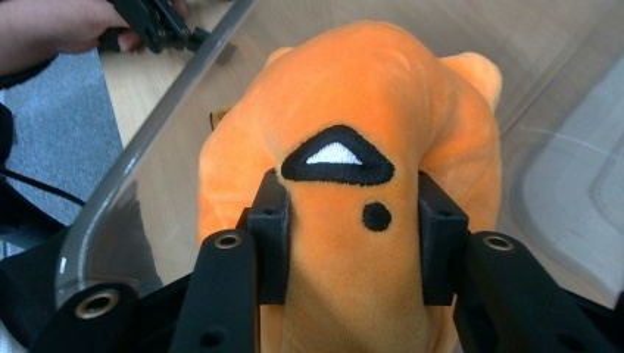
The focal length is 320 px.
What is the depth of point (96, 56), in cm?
127.3
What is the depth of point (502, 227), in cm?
21.1
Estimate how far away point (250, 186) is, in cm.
10.1
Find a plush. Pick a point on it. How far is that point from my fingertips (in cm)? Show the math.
Where the fingertips would meet: pixel (336, 194), depth ≈ 11.2 cm
Plush: pixel (358, 112), depth ≈ 8.3 cm
Ahead = object depth - fingertip depth = 8.3 - 11.2 = -2.9 cm
Right of the fingertips ≈ 0.3 cm
Down from the fingertips ≈ -2.3 cm
Total distance = sqrt(ahead^2 + right^2 + down^2) = sqrt((-2.9)^2 + 0.3^2 + (-2.3)^2) = 3.7 cm
